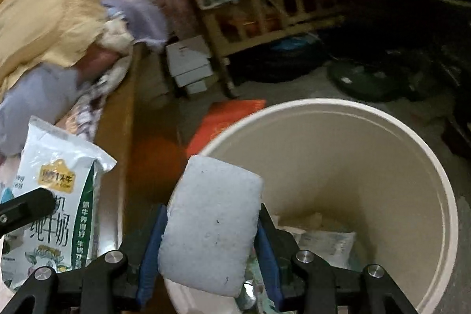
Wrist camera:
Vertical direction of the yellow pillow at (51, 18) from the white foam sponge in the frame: up
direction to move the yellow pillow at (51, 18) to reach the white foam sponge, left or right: right
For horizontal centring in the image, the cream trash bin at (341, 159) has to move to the left.
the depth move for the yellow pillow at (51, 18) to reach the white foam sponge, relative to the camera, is closer
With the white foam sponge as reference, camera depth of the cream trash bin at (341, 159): farther.
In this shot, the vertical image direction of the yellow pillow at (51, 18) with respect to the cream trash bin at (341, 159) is up.
